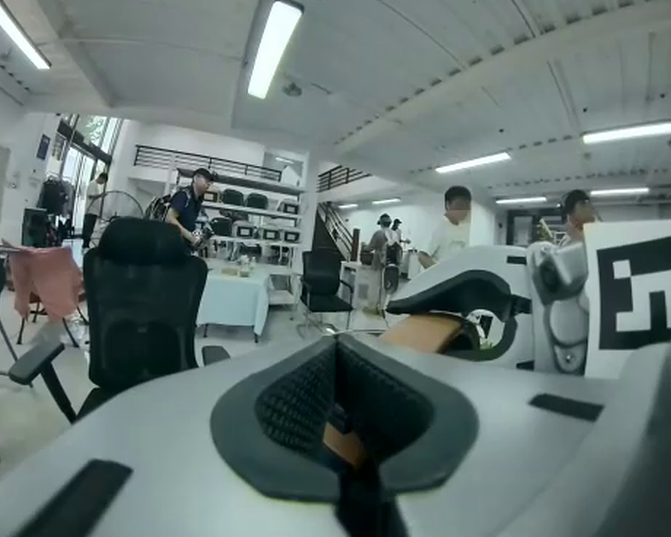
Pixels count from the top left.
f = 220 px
Distance, the surface at (187, 280) to the surface at (267, 70), in meters? A rough figure will do.
1.7
quick check: the surface at (187, 280) or the surface at (215, 226) closer to cam?
surface at (187, 280)
Less than 1.2 m from the camera: is that where the surface at (223, 213) is? (yes/no)
No
Would you say the surface at (267, 70) lies more than 0.55 m from where the camera is? (yes/no)
Yes
Compared with the surface at (393, 92), is the surface at (288, 245) closer to the camera? (yes/no)
No
I'm checking: the surface at (355, 97) further than 1 m from the camera? (yes/no)
Yes
distance the surface at (355, 97) and the surface at (215, 226)
Report lengths in meters. A rough figure will do.
2.4
Give the 3D distance separating the surface at (393, 92) and the surface at (223, 213). Report lengths in meters. A rough figure will do.
2.7
